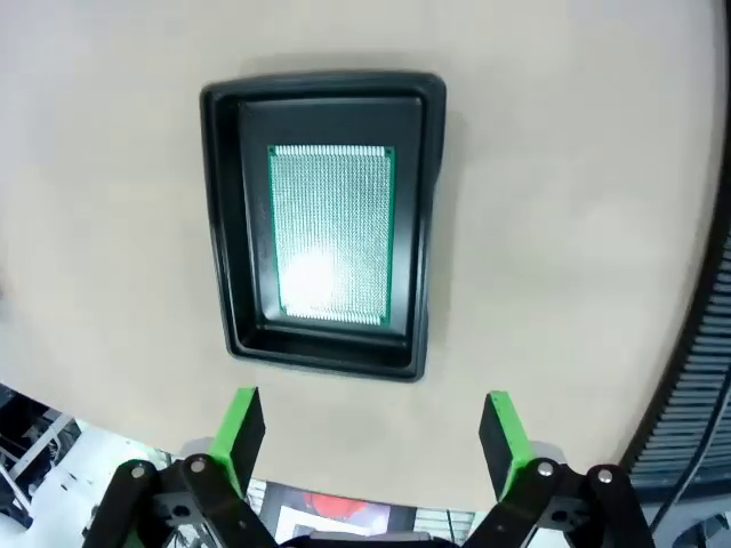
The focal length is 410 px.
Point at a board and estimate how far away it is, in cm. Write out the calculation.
Pixel: (332, 234)
Endpoints: (274, 235), (392, 235)
Apparent span = 392 - 274 = 118 px
Actual span ≈ 7.9 cm
Depth = focal length × actual span / apparent span = 410 × 7.9 / 118 = 27.4 cm
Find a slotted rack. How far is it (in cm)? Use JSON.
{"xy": [691, 400], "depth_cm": 23.3}
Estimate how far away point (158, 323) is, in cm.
33.1
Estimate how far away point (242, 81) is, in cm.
20.0
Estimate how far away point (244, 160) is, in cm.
25.0
